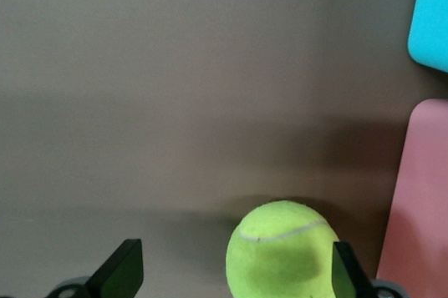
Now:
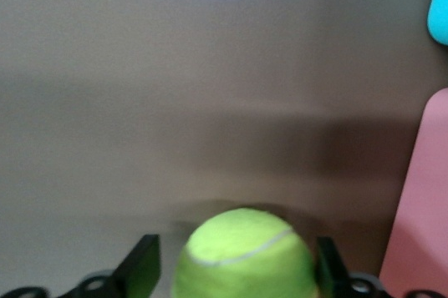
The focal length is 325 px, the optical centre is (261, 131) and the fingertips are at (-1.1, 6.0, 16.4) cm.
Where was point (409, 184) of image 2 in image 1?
[402, 176]
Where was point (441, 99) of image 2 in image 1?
[422, 109]
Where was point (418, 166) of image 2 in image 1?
[407, 162]
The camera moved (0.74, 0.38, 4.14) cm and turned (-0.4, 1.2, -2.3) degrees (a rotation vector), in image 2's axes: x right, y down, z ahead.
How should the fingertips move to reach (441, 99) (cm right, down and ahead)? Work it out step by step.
In image 1: (422, 109)
Lens distortion: small
With the camera's turn undone = (422, 109) rotated by (0.4, -1.2, 2.3) degrees = (414, 113)
Disparity in x = 414 - 441 = -27 px
Pixels from centre = 414 - 261 = 153 px
Depth = (focal length * move right - pixels from centre * move ahead) / disparity = (325 * 0.74 - 153 * 4.14) / (-27) = (240.5 - 633.42) / (-27) = -392.92 / (-27) = 14.6 cm
Right of the camera = (x - centre x) * depth / focal length = (441 - 261) * 14.6 / 325 = 8.1 cm
Down from the camera = (y - centre y) * depth / focal length = (99 - 131) * 14.6 / 325 = -1.4 cm
From the fingertips = (right, down, depth) - fingertips = (8.1, -1.4, 14.6) - (-1.1, 6.0, 16.4) = (9.2, -7.4, -1.8) cm
Would the fingertips close on that exact spot? no
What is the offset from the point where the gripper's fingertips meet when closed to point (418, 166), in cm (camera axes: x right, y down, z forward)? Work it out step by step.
In image 1: (407, 162)
Lens distortion: small
With the camera's turn undone = (407, 162) rotated by (0.4, -1.2, 2.3) degrees = (398, 165)
Disparity in x = 398 - 418 = -20 px
Pixels from centre = 398 - 261 = 137 px
Depth = (focal length * move right - pixels from centre * move ahead) / disparity = (325 * 0.74 - 137 * 4.14) / (-20) = (240.5 - 567.18) / (-20) = -326.68 / (-20) = 16.3 cm
Right of the camera = (x - centre x) * depth / focal length = (418 - 261) * 16.3 / 325 = 7.9 cm
Down from the camera = (y - centre y) * depth / focal length = (166 - 131) * 16.3 / 325 = 1.8 cm
From the fingertips = (right, down, depth) - fingertips = (7.9, 1.8, 16.3) - (-1.1, 6.0, 16.4) = (9.0, -4.2, -0.1) cm
Would the fingertips close on that exact spot? no
